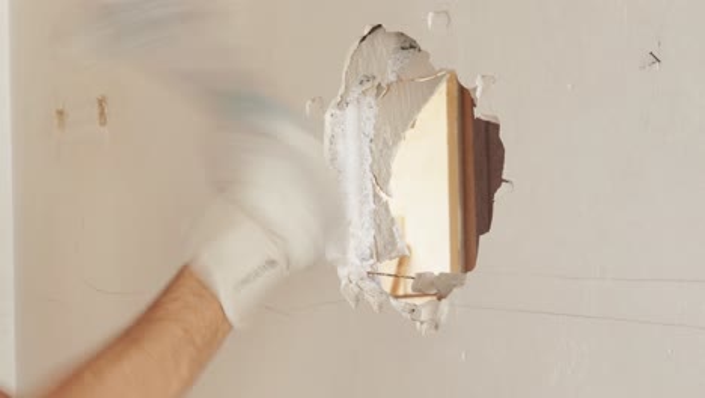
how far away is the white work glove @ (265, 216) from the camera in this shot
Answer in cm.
103.7 cm.
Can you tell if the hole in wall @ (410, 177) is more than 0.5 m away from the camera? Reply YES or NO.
YES.
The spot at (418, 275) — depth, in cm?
97.3 cm.
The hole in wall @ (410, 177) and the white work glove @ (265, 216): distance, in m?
0.139 m.
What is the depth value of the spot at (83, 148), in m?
1.295 m.
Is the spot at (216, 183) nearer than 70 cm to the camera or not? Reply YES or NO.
NO.
